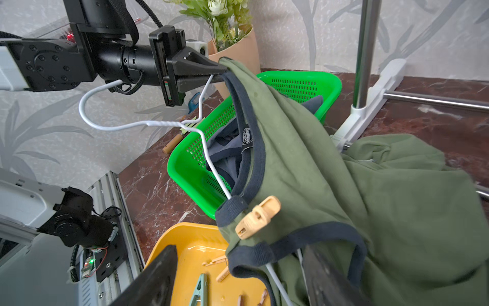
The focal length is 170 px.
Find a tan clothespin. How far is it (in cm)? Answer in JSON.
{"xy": [257, 219], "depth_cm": 12.4}
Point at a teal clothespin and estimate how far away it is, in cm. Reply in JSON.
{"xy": [201, 287], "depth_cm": 27.8}
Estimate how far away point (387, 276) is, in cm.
20.1
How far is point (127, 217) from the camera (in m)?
0.491
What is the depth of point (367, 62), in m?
0.279
